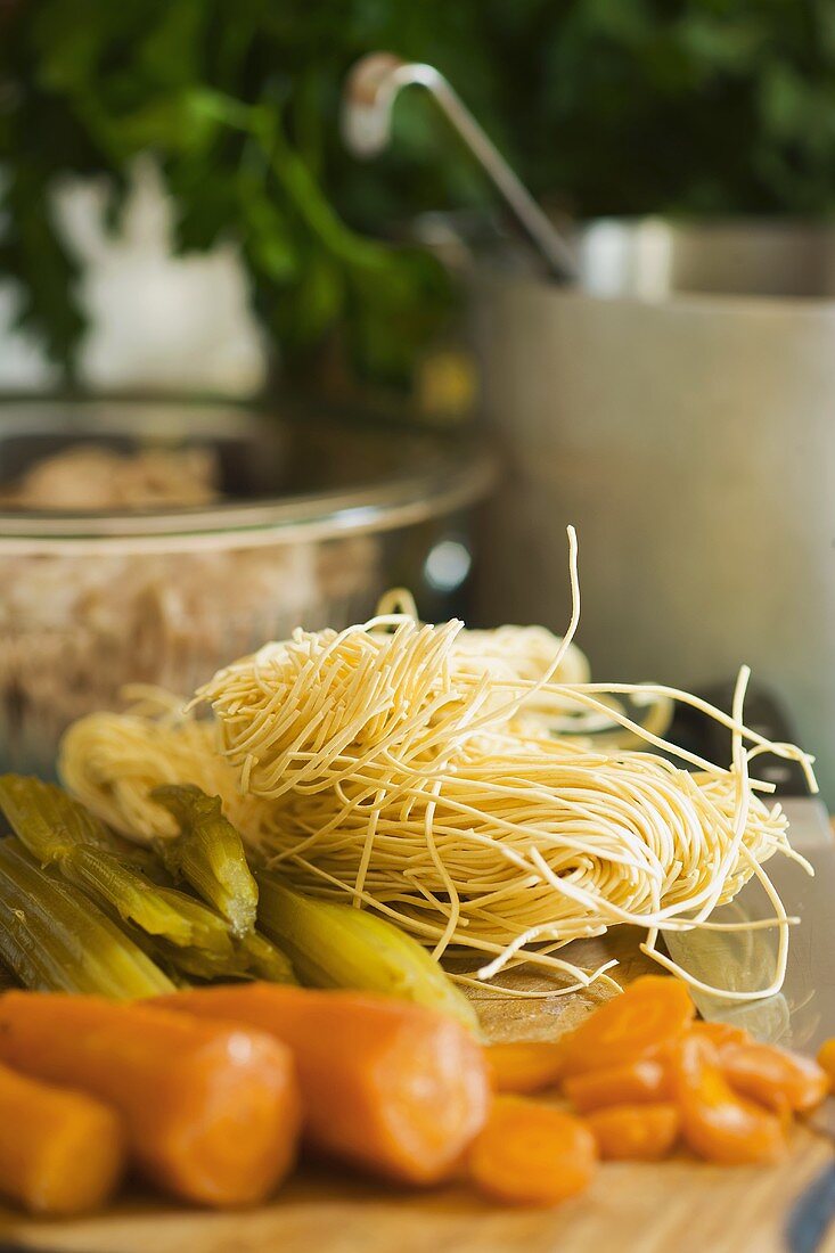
Query: Length of the bundle of pale yellow noodle near x=448, y=788?
(A) 30.4 centimeters
(B) 14.4 centimeters
Result: B
Query: What would the sliced carrot round near x=630, y=1025 measure tip to tip?
(A) 2.6 centimeters
(B) 5.5 centimeters
(C) 0.6 centimeters
(D) 1.2 centimeters
Result: A
Query: how wide would u say the orange carrot near x=369, y=1072 is
(A) 1.5 centimeters
(B) 2.7 centimeters
(C) 5.0 centimeters
Result: B
Query: What is the true 3D distance from the cooked green celery stalk near x=353, y=951 to the bundle of pale yellow noodle near x=448, y=788?
(A) 8.3 centimeters
(B) 4.6 centimeters
(C) 15.0 centimeters
(D) 27.0 centimeters
Result: B
Query: Which sits in front relative to the camera, the orange carrot near x=369, y=1072 or the bundle of pale yellow noodle near x=448, y=788?
(A) the bundle of pale yellow noodle
(B) the orange carrot
Result: B
